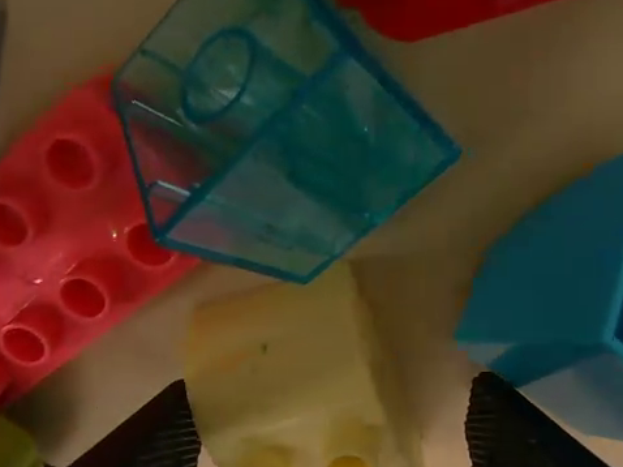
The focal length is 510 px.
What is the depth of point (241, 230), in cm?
6.4
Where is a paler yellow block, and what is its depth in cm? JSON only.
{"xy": [309, 431], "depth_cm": 8.2}
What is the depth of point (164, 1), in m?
0.08
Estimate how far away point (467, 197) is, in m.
0.09
